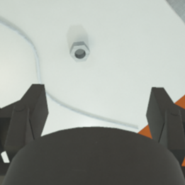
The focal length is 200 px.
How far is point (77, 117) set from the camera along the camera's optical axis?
1.258 feet

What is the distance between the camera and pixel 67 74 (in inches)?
12.63

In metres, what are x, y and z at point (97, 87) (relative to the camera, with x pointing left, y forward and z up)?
(-0.009, 0.345, 0.009)

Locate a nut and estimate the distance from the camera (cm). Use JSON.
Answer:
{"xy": [82, 56], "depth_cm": 29.6}

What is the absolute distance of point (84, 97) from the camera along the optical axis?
0.355 m

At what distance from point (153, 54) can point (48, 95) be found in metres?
0.187

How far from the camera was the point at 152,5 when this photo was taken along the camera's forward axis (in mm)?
271

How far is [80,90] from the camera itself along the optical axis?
0.344 metres

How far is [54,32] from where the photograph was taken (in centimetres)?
27.6

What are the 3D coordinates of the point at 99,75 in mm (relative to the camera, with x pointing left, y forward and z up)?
(-12, 331, 29)

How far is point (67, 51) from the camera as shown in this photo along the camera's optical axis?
0.970 ft

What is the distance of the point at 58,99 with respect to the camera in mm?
349
